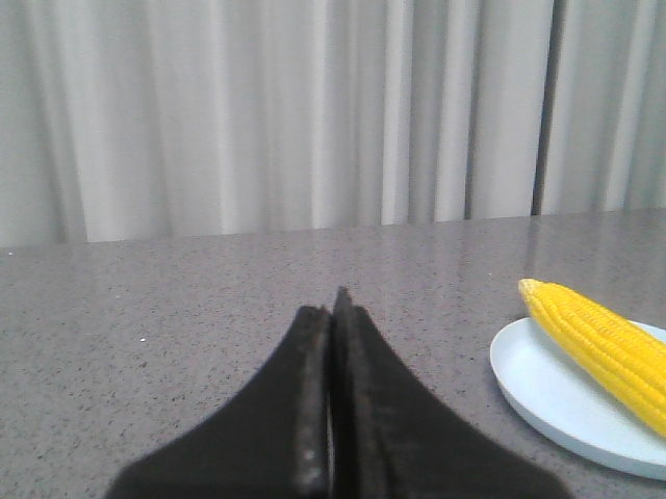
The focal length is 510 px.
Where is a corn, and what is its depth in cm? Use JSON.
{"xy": [605, 337], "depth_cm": 36.9}
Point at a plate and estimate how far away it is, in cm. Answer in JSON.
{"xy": [542, 385], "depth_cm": 38.9}
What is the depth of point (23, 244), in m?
0.697
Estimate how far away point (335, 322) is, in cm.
11.3
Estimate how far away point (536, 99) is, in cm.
75.7
